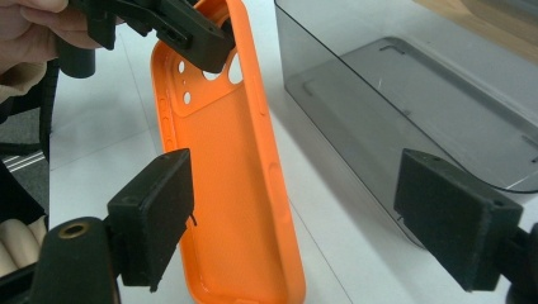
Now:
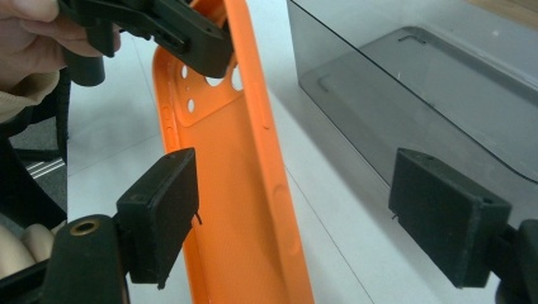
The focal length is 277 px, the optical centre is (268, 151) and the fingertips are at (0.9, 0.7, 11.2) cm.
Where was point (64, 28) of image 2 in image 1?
[63, 19]
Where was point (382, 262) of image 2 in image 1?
[357, 258]
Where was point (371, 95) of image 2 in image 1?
[351, 101]
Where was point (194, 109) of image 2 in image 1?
[190, 101]
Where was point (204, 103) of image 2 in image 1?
[201, 95]
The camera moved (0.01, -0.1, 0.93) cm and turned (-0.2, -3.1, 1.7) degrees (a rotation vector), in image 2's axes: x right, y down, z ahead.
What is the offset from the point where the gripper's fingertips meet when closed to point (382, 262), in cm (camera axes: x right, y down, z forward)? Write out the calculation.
In image 1: (357, 258)
Lens distortion: small
With the camera's turn undone = (357, 258) rotated by (0.2, 3.1, -1.7) degrees = (377, 256)
Disparity in y = 256 - 262 = -6 px, too small to triangulate
Estimated depth ≈ 18.8 cm
Right of the camera = (x - centre x) · depth / focal length = (382 - 268) · 18.8 / 277 = 7.7 cm
Down from the camera = (y - centre y) · depth / focal length = (262 - 151) · 18.8 / 277 = 7.5 cm
From the fingertips = (right, down, depth) - fingertips = (7.7, 7.5, 18.8) - (0.9, 0.7, 11.2) = (6.8, 6.8, 7.6) cm
Between the fingers? no
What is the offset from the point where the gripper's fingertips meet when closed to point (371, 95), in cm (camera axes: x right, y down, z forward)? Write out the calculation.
In image 1: (351, 101)
Lens distortion: small
With the camera's turn undone = (351, 101) rotated by (0.2, 3.1, -1.7) degrees = (366, 96)
Disparity in x = 366 - 371 = -5 px, too small to triangulate
Estimated depth ≈ 17.6 cm
Right of the camera = (x - centre x) · depth / focal length = (371 - 268) · 17.6 / 277 = 6.5 cm
Down from the camera = (y - centre y) · depth / focal length = (95 - 151) · 17.6 / 277 = -3.6 cm
From the fingertips = (right, down, depth) - fingertips = (6.5, -3.6, 17.6) - (0.9, 0.7, 11.2) = (5.6, -4.3, 6.4) cm
Between the fingers? no
